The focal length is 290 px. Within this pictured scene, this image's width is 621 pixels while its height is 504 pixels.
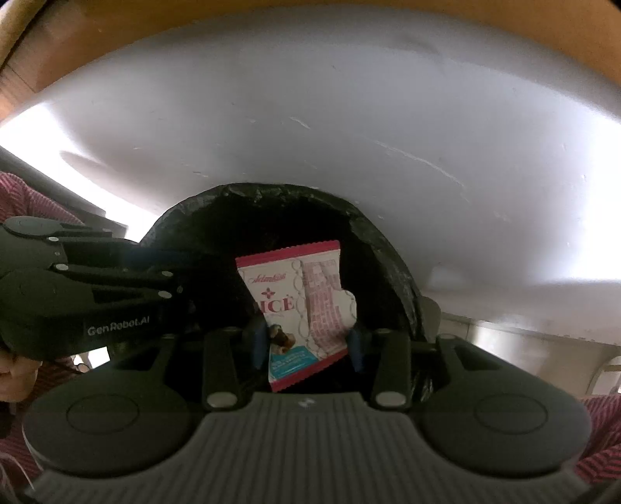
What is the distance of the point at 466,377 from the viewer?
0.057m

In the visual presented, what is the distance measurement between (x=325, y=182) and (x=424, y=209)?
0.074 metres

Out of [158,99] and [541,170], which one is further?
[158,99]

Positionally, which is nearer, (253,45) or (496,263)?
(253,45)

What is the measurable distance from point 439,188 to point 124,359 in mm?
178

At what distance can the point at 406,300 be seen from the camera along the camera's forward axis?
198 millimetres

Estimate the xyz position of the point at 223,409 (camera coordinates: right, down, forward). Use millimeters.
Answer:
(-18, 35, 53)

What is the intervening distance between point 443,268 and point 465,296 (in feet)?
0.378

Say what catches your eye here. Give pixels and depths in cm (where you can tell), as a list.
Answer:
- pink-and-white snack wrapper (307,310)
- black-lined bin (392,268): 20.3 cm
- red striped sleeve (23,194)
- white panel (349,116): 13.1 cm

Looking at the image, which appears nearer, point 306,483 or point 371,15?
point 306,483

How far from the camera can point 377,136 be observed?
13.9cm

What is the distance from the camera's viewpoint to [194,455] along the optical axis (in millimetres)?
38

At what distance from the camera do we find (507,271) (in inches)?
9.30

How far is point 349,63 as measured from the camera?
0.098 metres

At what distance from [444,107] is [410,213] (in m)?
0.110

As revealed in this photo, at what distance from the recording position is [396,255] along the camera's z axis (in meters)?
0.212

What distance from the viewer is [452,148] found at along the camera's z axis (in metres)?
0.125

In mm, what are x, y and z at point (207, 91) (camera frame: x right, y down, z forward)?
(-55, -87, 138)
